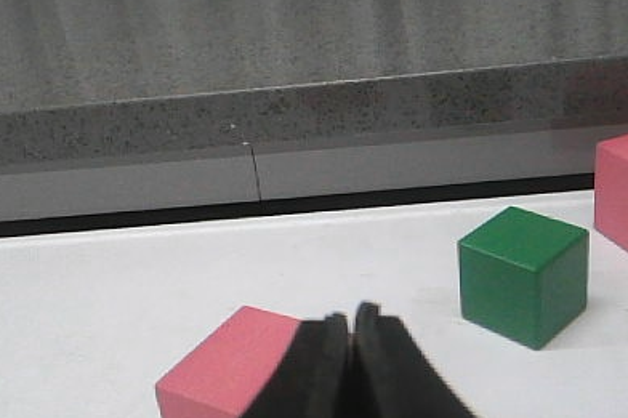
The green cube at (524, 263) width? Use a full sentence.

To fit around the green cube at (524, 263), the fingers should spread 7.0 centimeters.

